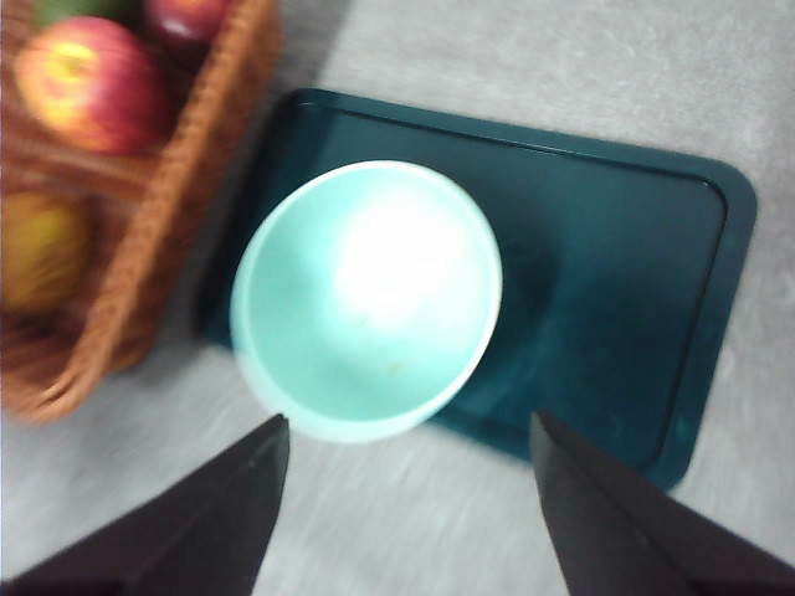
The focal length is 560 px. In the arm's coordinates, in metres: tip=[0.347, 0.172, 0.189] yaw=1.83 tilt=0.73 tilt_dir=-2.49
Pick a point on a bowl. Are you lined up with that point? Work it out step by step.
Bowl: pixel (367, 299)
Where the gripper would land if lowered straight down: (513, 451)
Error right in the picture: about -0.074 m
Error up in the picture: about 0.079 m
Picture right, in the arm's axes = (cos(yaw), sin(yaw)) = (cos(1.83), sin(1.83)) = (-0.256, 0.967)
Picture up, in the arm's axes = (-sin(yaw), cos(yaw)) = (-0.967, -0.256)
Move = error right * picture right + error up * picture up = -0.074 * (-0.256, 0.967) + 0.079 * (-0.967, -0.256) = (-0.057, -0.092) m
New position = tip + move = (0.347, 0.172) + (-0.057, -0.092) = (0.290, 0.080) m
Length of the move = sqrt((-0.057)^2 + (-0.092)^2) = 0.108 m
Lined up (within 0.02 m)? 0.108 >= 0.02, so no
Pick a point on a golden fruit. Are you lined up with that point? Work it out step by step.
Golden fruit: pixel (44, 248)
Where the gripper would land if lowered straight down: (513, 451)
Error right in the picture: about -0.242 m
Error up in the picture: about 0.105 m
Picture right, in the arm's axes = (cos(yaw), sin(yaw)) = (cos(1.83), sin(1.83)) = (-0.256, 0.967)
Picture up, in the arm's axes = (-sin(yaw), cos(yaw)) = (-0.967, -0.256)
Move = error right * picture right + error up * picture up = -0.242 * (-0.256, 0.967) + 0.105 * (-0.967, -0.256) = (-0.040, -0.261) m
New position = tip + move = (0.347, 0.172) + (-0.040, -0.261) = (0.307, -0.089) m
Length of the move = sqrt((-0.040)^2 + (-0.261)^2) = 0.264 m
Lined up (within 0.02 m)? 0.264 >= 0.02, so no
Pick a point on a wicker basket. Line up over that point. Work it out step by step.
Wicker basket: pixel (163, 248)
Where the gripper would land if lowered straight down: (513, 451)
Error right in the picture: about -0.177 m
Error up in the picture: about 0.104 m
Picture right, in the arm's axes = (cos(yaw), sin(yaw)) = (cos(1.83), sin(1.83)) = (-0.256, 0.967)
Picture up, in the arm's axes = (-sin(yaw), cos(yaw)) = (-0.967, -0.256)
Move = error right * picture right + error up * picture up = -0.177 * (-0.256, 0.967) + 0.104 * (-0.967, -0.256) = (-0.055, -0.198) m
New position = tip + move = (0.347, 0.172) + (-0.055, -0.198) = (0.292, -0.026) m
Length of the move = sqrt((-0.055)^2 + (-0.198)^2) = 0.205 m
Lined up to begin with (within 0.02 m)? 0.205 >= 0.02, so no
